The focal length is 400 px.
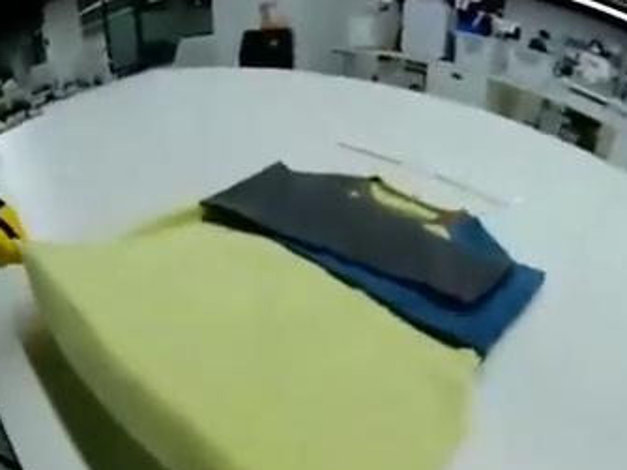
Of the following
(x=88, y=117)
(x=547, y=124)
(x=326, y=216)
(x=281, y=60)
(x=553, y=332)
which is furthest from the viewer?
(x=547, y=124)

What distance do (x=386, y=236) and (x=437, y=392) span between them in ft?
0.56

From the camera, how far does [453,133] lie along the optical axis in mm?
757

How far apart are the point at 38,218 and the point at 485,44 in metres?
2.45

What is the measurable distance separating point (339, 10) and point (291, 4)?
1.523 feet

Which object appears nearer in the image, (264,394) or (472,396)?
(264,394)

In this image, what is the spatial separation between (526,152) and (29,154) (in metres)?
1.09

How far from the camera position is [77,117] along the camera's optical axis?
3.457 ft

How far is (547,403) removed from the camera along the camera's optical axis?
0.22 m

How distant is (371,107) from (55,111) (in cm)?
117.5

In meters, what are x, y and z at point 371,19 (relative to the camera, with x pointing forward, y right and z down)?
(2.412, 0.402, -1.498)

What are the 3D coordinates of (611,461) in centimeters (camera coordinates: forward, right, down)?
(18.1, 20.9, 13.2)

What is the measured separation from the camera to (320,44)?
2837mm

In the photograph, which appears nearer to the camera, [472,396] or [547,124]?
[472,396]

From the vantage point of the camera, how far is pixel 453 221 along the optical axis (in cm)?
40.5

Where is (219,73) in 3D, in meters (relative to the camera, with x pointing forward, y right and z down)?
(1.444, -0.341, -0.650)

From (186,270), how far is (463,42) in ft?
8.11

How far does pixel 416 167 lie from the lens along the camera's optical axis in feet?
1.85

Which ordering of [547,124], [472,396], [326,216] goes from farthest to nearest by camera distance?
1. [547,124]
2. [326,216]
3. [472,396]

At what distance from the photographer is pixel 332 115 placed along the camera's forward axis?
0.81m

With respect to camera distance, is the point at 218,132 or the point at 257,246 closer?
the point at 257,246

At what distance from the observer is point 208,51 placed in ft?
5.93

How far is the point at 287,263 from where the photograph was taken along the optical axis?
33.0 centimetres
